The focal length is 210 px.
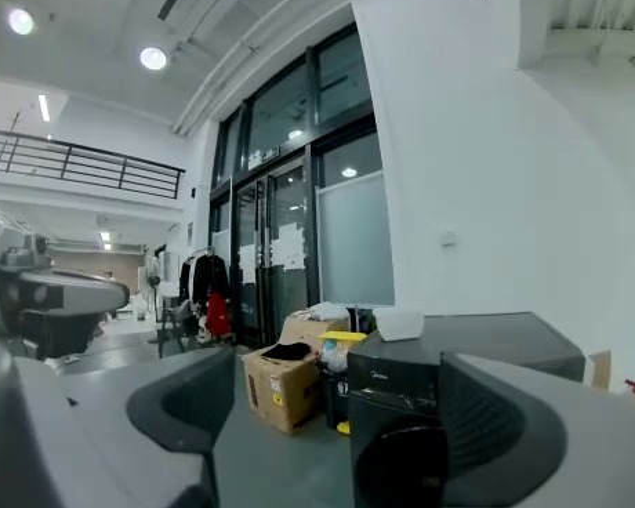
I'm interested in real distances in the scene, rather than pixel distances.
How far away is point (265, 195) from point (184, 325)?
2276mm

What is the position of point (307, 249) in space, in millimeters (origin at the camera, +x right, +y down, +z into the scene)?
(-113, -52, 2272)

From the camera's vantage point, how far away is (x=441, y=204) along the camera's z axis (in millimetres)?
1231

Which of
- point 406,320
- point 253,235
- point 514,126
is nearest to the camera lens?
point 406,320

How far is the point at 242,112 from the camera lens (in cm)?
377.0

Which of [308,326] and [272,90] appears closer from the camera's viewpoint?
[308,326]

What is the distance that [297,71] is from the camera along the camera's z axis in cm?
307.1

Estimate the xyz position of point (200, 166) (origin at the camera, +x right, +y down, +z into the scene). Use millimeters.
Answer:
(-2488, -1827, 3991)

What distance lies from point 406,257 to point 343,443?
129.4 cm

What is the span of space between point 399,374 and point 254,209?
2930 millimetres

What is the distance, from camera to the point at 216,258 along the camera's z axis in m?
3.064

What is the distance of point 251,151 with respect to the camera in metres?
3.543

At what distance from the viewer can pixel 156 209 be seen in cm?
410.4

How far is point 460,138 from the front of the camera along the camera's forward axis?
3.783ft

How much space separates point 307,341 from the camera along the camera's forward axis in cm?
155.7

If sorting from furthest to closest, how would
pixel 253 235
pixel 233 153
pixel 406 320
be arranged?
pixel 233 153 > pixel 253 235 > pixel 406 320

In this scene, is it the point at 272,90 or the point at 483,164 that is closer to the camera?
the point at 483,164

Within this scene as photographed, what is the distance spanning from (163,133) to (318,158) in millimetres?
4767

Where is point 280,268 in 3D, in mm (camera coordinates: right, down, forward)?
(-456, 180, 2591)

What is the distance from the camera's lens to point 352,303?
1.960 m

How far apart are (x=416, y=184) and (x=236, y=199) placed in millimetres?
2963

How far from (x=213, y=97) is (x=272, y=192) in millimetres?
3298

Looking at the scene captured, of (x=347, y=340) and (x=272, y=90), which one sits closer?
(x=347, y=340)
